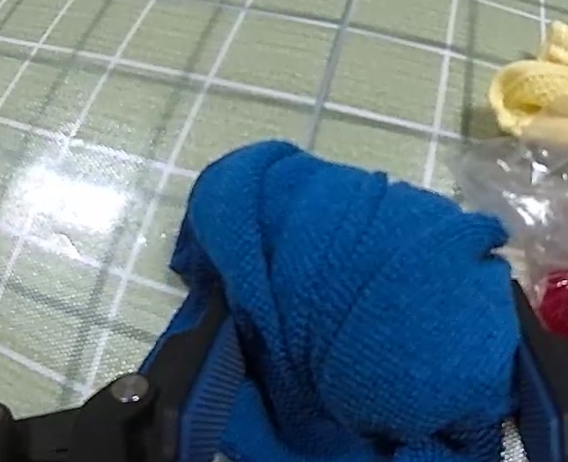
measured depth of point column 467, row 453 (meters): 0.088
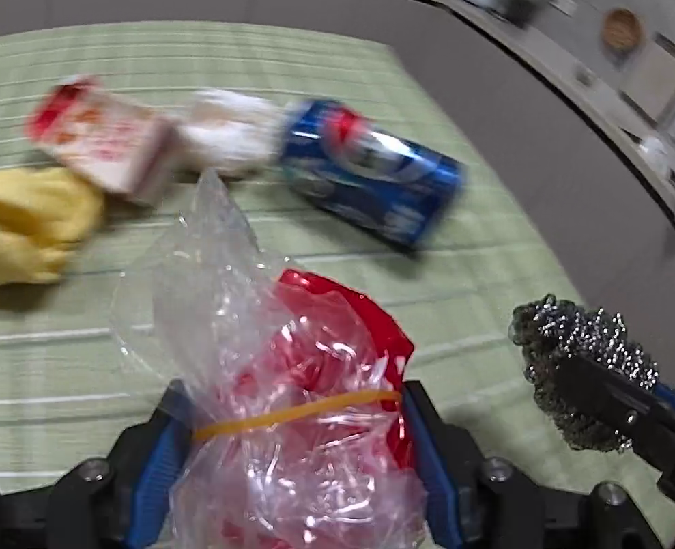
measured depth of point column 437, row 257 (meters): 0.287
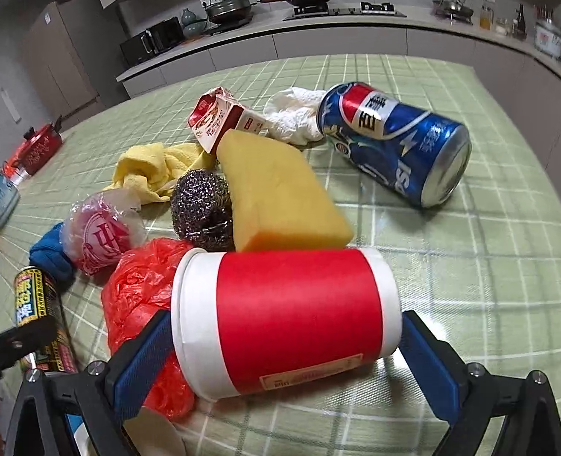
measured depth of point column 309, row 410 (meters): 0.109
